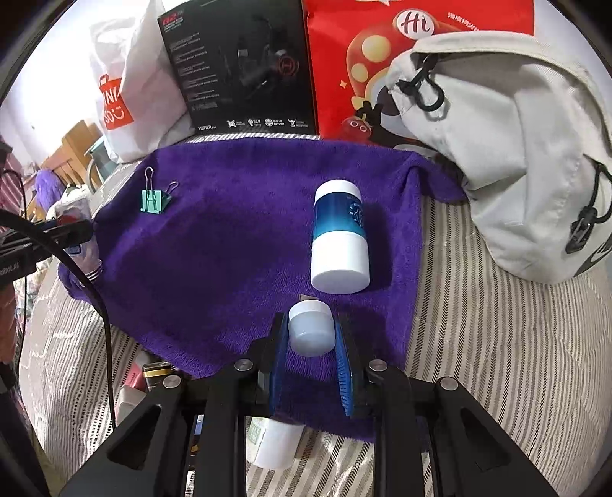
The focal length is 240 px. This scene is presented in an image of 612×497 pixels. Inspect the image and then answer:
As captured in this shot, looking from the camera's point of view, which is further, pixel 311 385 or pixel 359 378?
pixel 311 385

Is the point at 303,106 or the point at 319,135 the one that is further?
the point at 319,135

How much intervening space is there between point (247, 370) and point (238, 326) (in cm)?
8.0

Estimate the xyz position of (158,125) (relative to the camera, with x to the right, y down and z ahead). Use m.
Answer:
(-0.244, -0.216, 0.273)

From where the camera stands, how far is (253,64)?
201mm

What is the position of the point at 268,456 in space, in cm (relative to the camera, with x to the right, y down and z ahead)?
(-2.2, 10.1, 8.8)

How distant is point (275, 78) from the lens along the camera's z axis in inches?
8.43

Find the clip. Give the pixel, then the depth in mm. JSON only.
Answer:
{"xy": [154, 201], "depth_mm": 217}

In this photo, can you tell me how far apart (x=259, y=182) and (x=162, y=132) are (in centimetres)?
24.2

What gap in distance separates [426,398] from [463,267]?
132mm

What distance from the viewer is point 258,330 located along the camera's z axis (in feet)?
0.482

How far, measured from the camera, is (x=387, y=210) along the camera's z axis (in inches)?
7.36

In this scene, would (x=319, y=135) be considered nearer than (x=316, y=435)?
No

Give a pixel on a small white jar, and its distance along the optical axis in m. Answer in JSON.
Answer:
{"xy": [311, 329], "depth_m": 0.104}

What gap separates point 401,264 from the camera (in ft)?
0.436

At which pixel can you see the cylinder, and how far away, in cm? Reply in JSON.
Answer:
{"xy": [339, 239], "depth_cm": 13.5}

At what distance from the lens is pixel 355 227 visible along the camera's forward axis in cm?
14.1

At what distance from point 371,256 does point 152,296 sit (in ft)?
0.602

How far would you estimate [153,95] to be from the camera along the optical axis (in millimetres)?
226

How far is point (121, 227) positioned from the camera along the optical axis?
21.7 cm
